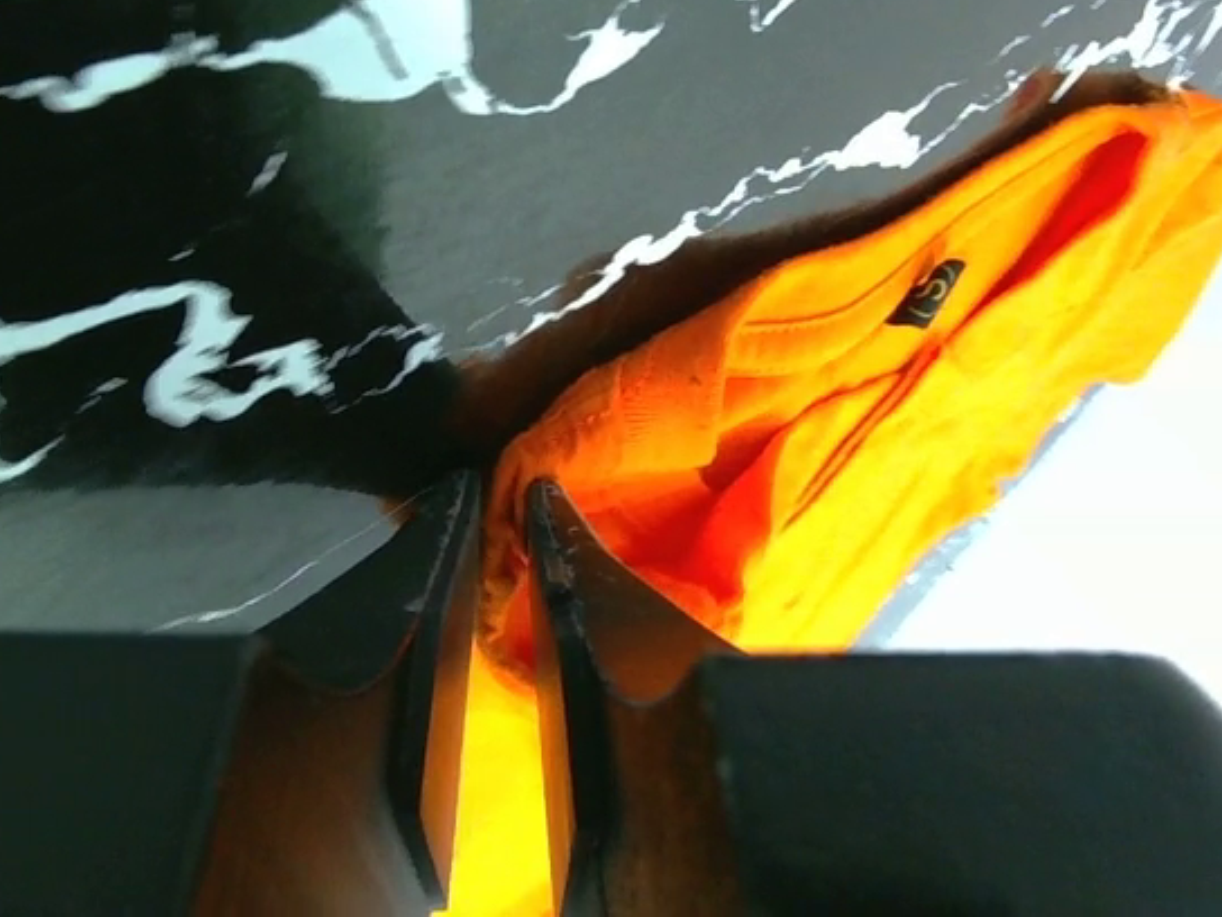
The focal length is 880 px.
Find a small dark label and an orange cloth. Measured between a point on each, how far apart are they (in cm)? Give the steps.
Small dark label: pixel (926, 297), depth ≈ 20.3 cm
Orange cloth: pixel (771, 457), depth ≈ 20.3 cm
Gap in the image plane ≈ 5.2 cm
Depth gap = 20.3 - 20.3 = 0.0 cm
Straight-line distance = √(gap in the image plane² + depth gap²) = √(5.2² + 0.0²) = 5.2 cm
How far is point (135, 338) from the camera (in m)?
0.091
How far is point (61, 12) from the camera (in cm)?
6.7
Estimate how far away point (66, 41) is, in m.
0.069
